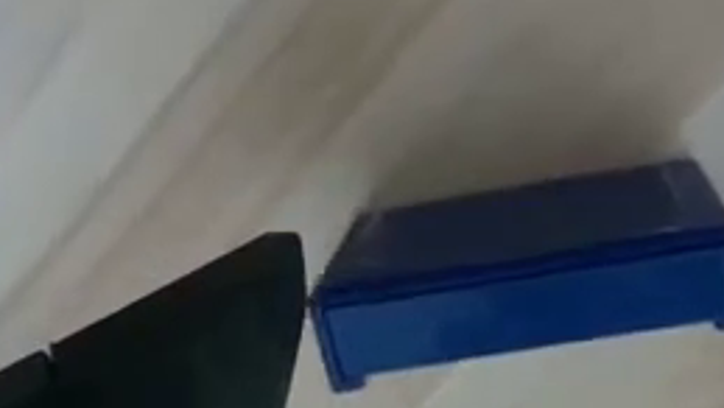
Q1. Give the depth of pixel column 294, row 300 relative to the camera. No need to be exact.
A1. The camera is separated from pixel column 294, row 300 by 11 centimeters.

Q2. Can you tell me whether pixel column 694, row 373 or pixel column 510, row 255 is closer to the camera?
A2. In this photo, of pixel column 694, row 373 and pixel column 510, row 255, the one closer to the camera is pixel column 510, row 255.

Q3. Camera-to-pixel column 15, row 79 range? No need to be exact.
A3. Measured from the camera, pixel column 15, row 79 is 17 centimeters away.

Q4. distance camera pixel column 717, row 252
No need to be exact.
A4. Pixel column 717, row 252 has a depth from the camera of 12 centimeters.

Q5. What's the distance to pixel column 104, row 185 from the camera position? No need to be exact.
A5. Pixel column 104, row 185 appears at a camera distance of 17 centimeters.

